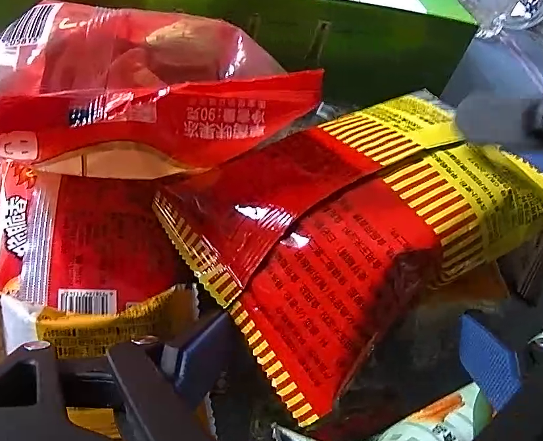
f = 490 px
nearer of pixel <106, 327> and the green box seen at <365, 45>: pixel <106, 327>
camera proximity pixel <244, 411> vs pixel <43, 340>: pixel <43, 340>
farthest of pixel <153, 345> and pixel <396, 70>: pixel <396, 70>
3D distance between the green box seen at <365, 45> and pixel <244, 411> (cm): 18.4
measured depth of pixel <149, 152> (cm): 14.7
